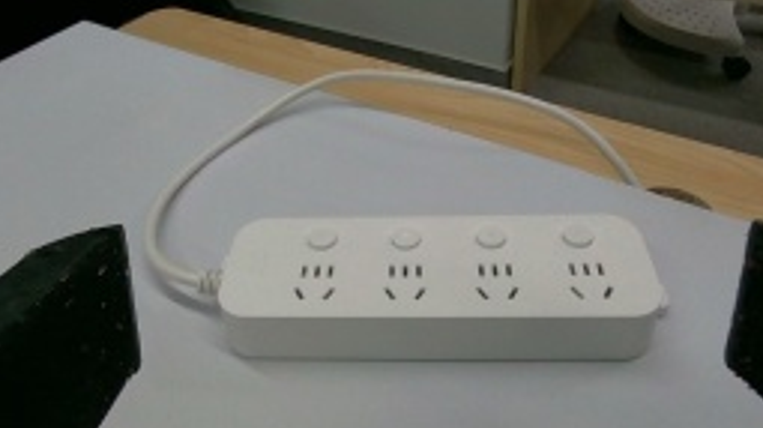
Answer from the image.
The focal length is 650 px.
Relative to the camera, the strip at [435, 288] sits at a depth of 29.4 centimetres.
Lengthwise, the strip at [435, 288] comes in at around 20.3 centimetres.
